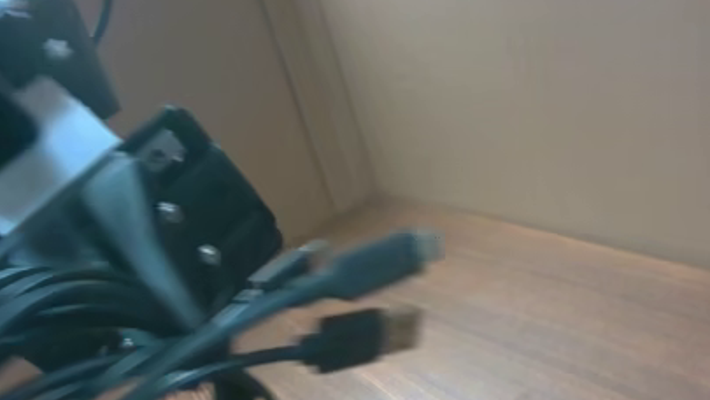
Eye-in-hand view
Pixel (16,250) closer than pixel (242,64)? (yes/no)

yes

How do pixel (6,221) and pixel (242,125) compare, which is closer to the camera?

pixel (6,221)

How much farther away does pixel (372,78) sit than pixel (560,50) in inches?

13.4in

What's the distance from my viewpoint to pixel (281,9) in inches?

41.7in

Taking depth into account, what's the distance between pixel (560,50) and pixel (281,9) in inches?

21.4in

